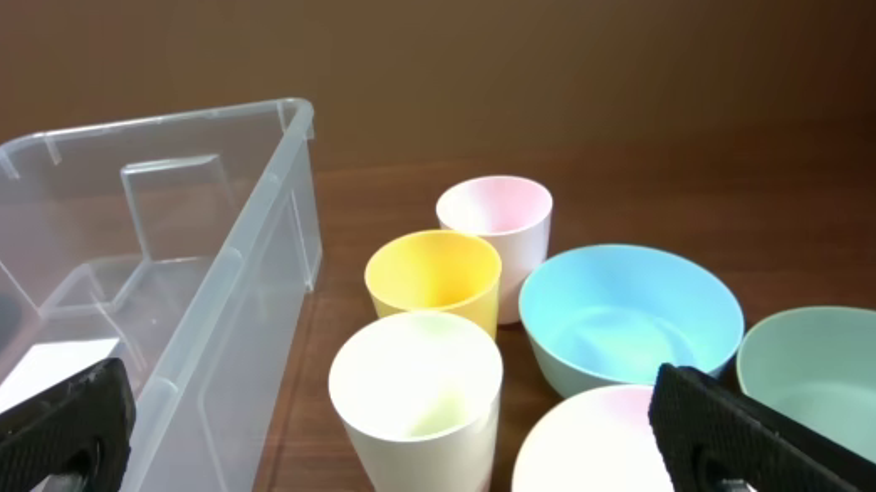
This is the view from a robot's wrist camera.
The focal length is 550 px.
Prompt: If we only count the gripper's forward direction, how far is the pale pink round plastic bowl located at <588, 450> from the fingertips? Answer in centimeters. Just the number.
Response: 11.1

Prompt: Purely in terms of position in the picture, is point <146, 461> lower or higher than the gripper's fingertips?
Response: Lower.

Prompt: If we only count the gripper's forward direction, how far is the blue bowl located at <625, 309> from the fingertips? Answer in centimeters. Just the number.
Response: 22.6

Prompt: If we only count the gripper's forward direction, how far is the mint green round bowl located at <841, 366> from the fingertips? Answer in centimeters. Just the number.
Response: 15.3

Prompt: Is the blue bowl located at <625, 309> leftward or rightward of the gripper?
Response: right

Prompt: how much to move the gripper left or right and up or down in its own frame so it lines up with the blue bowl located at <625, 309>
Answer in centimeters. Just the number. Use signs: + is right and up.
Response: +14.5, -15.4

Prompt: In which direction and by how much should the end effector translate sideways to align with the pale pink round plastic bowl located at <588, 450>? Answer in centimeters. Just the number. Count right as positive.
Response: +8.6

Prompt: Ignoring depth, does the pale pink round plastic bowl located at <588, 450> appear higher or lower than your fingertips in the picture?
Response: Lower.

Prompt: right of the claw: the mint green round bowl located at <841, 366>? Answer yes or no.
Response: Yes.

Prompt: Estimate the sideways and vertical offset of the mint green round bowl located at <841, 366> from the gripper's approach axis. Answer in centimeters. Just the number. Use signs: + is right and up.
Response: +23.2, -13.6

